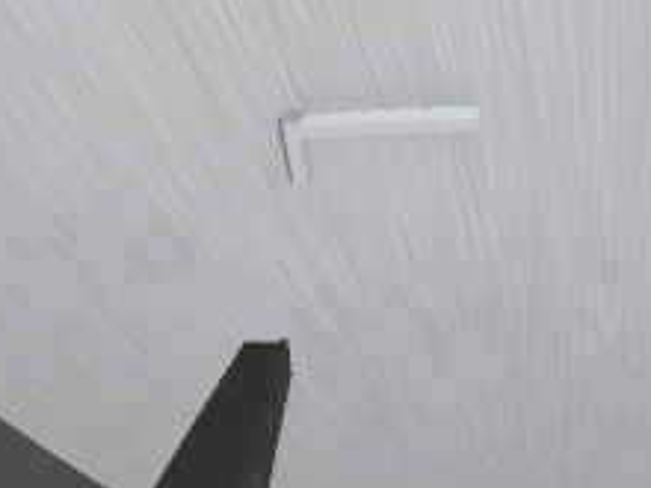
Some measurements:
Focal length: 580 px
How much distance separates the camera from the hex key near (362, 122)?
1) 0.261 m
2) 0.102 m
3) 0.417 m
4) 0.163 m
4)
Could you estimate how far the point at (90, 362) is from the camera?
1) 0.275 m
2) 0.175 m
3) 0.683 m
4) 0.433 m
1)
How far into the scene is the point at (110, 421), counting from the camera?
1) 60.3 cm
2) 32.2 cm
2)
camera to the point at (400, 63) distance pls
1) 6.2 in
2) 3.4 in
1)
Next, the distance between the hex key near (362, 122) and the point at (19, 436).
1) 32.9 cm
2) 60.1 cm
2)
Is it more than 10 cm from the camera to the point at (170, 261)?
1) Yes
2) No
1)
